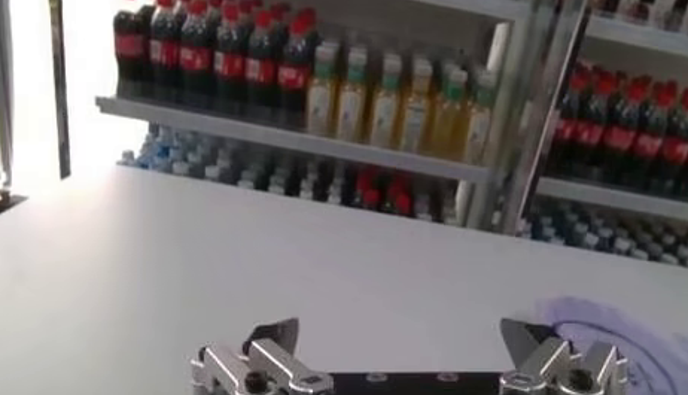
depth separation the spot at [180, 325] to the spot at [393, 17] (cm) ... 97.0
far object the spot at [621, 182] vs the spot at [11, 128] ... spot at [11, 128]
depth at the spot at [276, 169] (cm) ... 133.4
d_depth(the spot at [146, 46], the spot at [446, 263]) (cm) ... 56.7
